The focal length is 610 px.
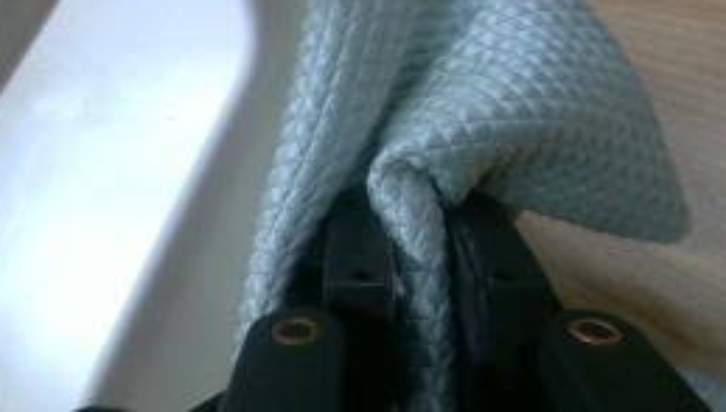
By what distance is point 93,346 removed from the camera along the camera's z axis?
21.0 cm

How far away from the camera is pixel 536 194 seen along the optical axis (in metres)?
0.110

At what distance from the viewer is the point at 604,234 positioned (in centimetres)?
13.8

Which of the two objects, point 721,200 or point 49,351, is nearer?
point 721,200

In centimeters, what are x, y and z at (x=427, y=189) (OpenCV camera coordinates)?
(1.0, -0.3, 9.6)

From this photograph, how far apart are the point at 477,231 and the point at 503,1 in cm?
4.1

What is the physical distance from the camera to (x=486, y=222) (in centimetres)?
9.2

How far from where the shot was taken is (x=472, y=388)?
0.253 feet

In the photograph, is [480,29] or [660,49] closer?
[480,29]

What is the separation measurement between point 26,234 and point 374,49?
22.6cm

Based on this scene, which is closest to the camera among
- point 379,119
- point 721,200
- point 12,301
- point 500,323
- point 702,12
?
point 500,323

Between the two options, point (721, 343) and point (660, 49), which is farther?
point (660, 49)

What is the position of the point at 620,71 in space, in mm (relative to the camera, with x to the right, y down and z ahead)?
(44, -23, 104)

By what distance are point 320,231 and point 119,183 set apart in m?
0.175

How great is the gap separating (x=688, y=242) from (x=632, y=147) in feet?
0.126

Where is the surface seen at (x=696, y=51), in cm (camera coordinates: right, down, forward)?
(8.1, -3.7, 14.8)

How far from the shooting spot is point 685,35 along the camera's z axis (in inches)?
5.98

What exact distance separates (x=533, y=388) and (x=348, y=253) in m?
0.029

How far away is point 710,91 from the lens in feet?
0.467

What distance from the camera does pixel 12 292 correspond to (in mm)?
249

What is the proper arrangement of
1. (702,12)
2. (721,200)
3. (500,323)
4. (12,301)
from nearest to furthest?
(500,323) → (721,200) → (702,12) → (12,301)

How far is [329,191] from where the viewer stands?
9.8 cm
